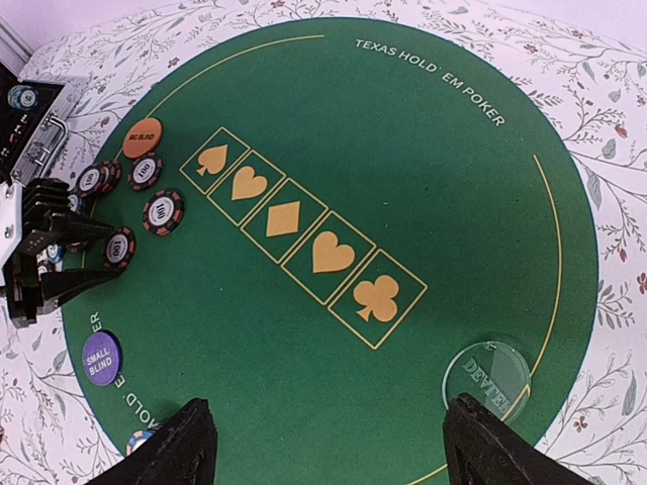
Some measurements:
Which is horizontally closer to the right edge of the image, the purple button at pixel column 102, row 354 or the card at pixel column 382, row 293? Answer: the card
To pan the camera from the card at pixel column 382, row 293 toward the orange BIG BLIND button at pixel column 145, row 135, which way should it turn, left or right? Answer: left
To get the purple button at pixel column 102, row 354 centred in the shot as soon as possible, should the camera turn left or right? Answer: left
